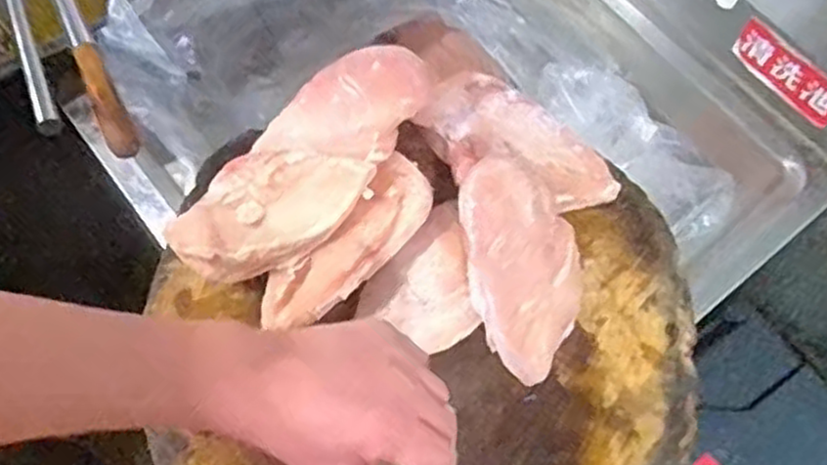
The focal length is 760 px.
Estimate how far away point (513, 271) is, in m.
0.553
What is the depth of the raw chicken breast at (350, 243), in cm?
57.6
